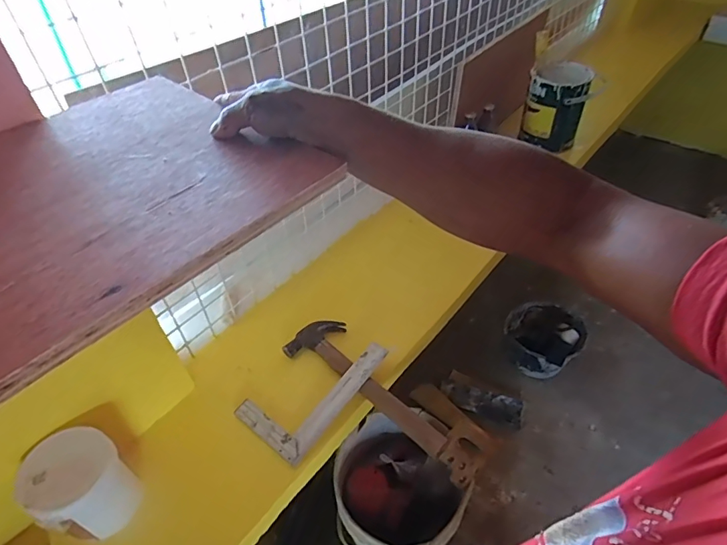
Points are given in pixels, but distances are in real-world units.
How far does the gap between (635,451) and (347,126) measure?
149.5 cm

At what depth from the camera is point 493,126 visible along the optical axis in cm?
124.7

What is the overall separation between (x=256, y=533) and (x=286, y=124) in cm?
63.9

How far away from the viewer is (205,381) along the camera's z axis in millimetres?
857

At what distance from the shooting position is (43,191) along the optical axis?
375 millimetres

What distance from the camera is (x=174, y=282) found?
311 millimetres

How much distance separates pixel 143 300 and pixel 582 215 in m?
0.31

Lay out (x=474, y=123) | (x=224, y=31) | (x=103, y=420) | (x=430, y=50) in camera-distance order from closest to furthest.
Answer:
1. (x=224, y=31)
2. (x=103, y=420)
3. (x=430, y=50)
4. (x=474, y=123)

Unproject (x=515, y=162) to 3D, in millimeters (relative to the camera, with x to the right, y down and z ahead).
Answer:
(116, -84, 352)

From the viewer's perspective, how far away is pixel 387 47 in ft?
3.08

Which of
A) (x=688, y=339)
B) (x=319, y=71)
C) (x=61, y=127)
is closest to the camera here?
(x=688, y=339)

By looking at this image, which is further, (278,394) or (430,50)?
(430,50)

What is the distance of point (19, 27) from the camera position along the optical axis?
474 mm

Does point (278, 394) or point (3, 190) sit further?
point (278, 394)

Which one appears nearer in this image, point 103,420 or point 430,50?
point 103,420

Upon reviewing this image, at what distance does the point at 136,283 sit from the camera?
296mm

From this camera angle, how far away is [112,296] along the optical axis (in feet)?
0.96

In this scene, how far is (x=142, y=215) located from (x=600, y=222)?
33.6 cm

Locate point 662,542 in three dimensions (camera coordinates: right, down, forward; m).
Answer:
(0.155, 0.140, 0.238)

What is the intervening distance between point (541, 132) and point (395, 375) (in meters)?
0.86

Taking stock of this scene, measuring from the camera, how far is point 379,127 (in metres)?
0.39

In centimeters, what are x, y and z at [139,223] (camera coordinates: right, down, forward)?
(-16.6, -3.7, 34.2)

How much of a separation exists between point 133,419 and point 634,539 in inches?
30.14
